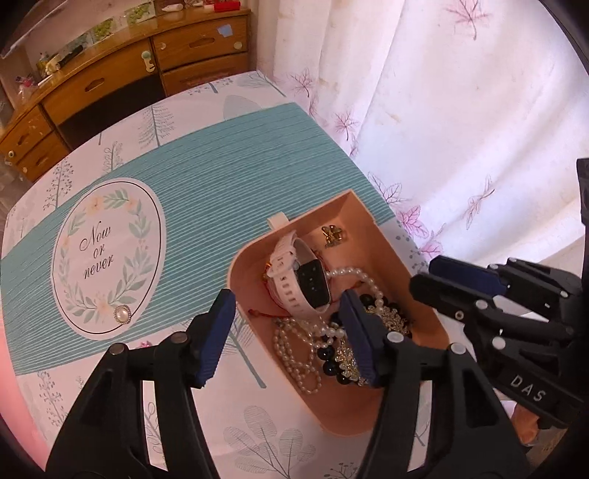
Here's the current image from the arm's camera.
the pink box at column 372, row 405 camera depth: 149 mm
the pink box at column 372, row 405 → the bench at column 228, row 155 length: 314 mm
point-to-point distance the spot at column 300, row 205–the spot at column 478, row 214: 234 mm
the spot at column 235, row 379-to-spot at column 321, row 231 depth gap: 62 mm
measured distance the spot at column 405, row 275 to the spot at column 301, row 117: 259 mm
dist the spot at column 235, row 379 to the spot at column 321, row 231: 165 mm
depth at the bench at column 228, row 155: 263 mm
